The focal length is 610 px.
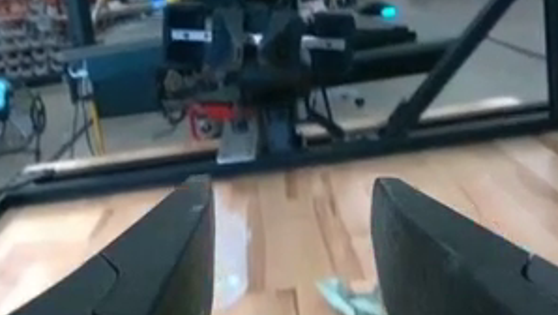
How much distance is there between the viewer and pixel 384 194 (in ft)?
0.34

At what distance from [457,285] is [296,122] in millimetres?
755

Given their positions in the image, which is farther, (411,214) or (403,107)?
(403,107)

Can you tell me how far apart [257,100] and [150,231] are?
0.70 m

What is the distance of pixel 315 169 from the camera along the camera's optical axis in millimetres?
771

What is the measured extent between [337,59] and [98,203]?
35.8cm

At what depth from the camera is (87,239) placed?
2.236 ft

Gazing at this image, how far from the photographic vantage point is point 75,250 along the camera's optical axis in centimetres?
65.7

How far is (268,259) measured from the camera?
58.6 centimetres

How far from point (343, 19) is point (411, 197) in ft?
2.32

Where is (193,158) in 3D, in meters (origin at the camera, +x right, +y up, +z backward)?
(-0.121, 0.000, -0.851)

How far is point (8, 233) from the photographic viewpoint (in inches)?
28.25

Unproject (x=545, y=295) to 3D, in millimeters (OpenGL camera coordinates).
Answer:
(28, -15, -68)

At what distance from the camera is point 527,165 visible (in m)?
0.70

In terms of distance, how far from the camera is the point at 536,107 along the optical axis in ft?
2.70

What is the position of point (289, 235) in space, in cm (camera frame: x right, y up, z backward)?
(0.9, -7.7, -62.1)

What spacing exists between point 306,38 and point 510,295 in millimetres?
716

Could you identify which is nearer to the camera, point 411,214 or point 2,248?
point 411,214

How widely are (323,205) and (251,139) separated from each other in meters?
0.19

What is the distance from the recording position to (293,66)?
2.470 ft
